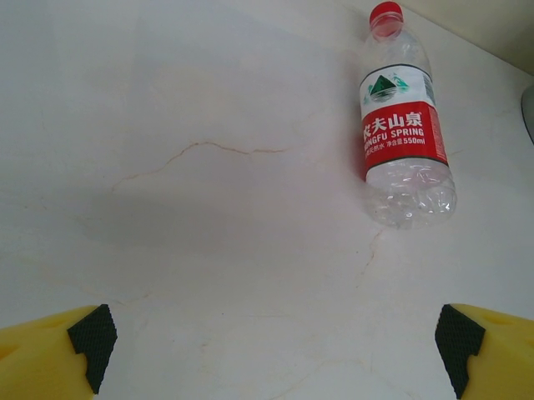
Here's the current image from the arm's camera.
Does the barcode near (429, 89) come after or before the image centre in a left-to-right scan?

after

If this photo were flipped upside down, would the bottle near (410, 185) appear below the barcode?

no

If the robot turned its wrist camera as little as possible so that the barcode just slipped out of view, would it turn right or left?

left

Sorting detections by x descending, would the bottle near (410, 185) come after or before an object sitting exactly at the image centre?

before

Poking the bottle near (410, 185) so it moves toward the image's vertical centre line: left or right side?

right

